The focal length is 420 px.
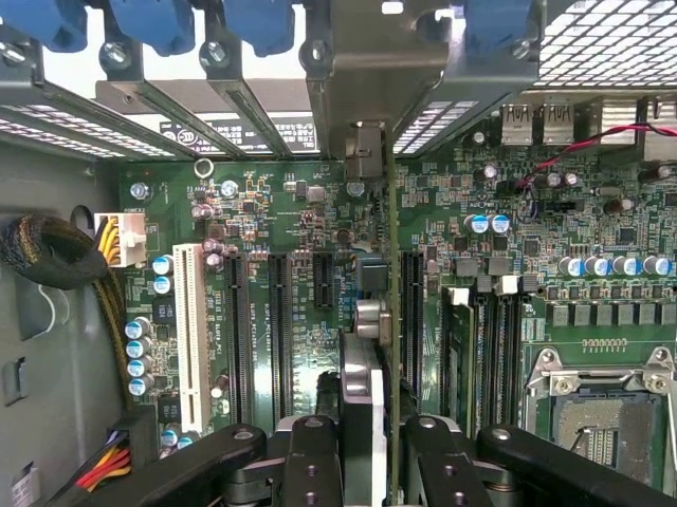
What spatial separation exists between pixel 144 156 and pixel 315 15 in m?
0.125

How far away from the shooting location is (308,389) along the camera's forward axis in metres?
0.199

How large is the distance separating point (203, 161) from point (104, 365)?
104 mm

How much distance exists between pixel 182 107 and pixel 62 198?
90 mm

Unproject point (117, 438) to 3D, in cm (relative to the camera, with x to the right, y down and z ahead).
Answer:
(-9.3, 7.7, 17.4)

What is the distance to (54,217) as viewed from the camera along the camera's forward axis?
0.158 m

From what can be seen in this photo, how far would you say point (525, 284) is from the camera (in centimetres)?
17.8

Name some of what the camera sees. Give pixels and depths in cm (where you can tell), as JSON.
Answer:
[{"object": "gpu", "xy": [386, 317]}, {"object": "motherboard", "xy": [286, 211], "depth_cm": 19.3}, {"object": "empty CPU socket", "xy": [603, 407], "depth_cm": 20.0}, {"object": "white connector", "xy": [126, 238], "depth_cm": 17.4}]

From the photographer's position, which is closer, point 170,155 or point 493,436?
point 493,436

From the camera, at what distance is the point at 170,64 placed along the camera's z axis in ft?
0.276

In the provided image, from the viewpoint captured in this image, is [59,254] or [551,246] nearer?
[59,254]

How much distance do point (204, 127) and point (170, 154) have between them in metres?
0.053

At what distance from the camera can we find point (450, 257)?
19.5 cm

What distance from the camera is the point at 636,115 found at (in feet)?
0.539

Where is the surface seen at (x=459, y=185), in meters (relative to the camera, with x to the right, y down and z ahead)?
(0.056, -0.034, 0.192)

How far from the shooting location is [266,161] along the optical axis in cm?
19.0

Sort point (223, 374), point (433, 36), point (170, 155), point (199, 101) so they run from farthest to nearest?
point (223, 374), point (170, 155), point (199, 101), point (433, 36)

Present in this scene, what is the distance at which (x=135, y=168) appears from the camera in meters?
0.190
